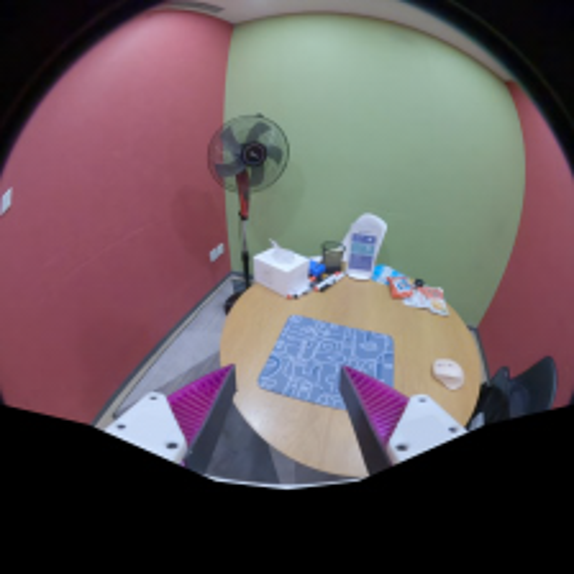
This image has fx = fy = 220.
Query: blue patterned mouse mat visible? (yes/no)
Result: yes
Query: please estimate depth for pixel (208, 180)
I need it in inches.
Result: 56.1
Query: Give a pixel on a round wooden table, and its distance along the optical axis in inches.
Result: (270, 334), 22.5 inches
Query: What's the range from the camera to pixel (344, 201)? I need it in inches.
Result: 55.3
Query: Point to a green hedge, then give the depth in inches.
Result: not found
